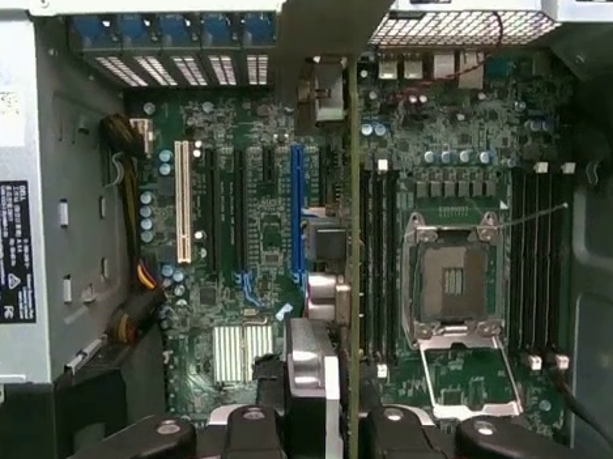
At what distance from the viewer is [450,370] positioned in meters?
0.397

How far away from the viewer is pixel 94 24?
0.241 meters

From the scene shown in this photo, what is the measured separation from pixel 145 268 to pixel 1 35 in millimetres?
171

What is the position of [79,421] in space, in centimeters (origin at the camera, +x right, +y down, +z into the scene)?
(-11.0, 9.3, 24.5)

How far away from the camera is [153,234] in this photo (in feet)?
1.211

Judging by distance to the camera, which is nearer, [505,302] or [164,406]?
[164,406]

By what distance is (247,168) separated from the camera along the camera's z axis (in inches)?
14.64

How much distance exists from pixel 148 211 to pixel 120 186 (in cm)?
2.6

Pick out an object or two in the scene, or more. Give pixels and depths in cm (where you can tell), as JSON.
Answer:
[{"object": "gpu", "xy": [353, 228]}, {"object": "CPU socket", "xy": [451, 284], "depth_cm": 39.0}]

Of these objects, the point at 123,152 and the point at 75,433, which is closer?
the point at 75,433

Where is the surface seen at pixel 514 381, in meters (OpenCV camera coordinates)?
(0.159, 0.116, 0.401)

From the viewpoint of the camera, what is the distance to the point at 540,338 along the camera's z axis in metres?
0.396

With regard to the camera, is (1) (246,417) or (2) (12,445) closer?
(1) (246,417)

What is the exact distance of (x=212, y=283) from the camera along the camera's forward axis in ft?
1.233

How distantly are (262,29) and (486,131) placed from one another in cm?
20.5

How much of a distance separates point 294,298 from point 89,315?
0.149m

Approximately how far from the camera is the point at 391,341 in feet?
1.271

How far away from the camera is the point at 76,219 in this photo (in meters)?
0.266
